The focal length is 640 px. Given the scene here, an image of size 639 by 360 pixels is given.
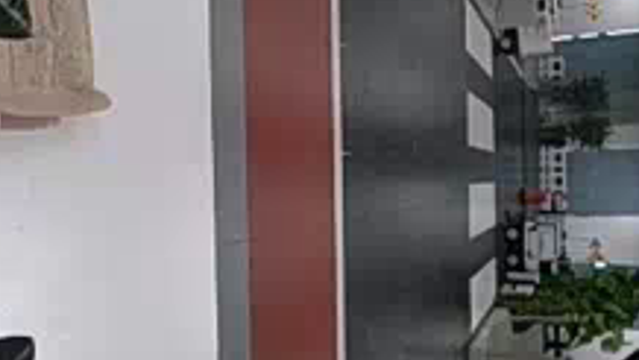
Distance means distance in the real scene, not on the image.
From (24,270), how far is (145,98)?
12.8 cm

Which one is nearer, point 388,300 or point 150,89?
point 150,89

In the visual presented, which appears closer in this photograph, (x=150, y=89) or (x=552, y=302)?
(x=150, y=89)

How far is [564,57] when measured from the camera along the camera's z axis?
1437.2 centimetres

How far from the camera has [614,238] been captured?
47.694ft

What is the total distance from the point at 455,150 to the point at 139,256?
18.555 ft

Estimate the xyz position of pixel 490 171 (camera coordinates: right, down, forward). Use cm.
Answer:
(204.1, -10.5, 780.0)

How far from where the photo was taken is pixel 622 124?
14.049m

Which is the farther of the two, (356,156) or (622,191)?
(622,191)

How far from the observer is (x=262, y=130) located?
230.9 cm

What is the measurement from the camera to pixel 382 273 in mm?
3699

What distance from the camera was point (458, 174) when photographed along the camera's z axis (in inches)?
233.74

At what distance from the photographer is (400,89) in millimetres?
4122

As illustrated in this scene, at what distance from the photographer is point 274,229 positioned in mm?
2384

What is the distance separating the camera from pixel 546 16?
8.426 metres

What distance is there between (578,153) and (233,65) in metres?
14.019

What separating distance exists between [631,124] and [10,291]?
1548.0cm

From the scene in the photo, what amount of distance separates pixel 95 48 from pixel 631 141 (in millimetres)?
15566

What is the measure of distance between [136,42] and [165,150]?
67 millimetres

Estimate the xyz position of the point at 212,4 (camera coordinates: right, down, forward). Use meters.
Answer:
(-0.341, -0.555, 1.994)

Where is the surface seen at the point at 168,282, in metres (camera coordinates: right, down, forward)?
(-0.094, 0.063, 0.387)

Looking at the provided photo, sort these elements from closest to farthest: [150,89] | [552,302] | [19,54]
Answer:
[19,54] → [150,89] → [552,302]

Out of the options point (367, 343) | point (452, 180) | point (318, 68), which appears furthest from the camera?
point (452, 180)
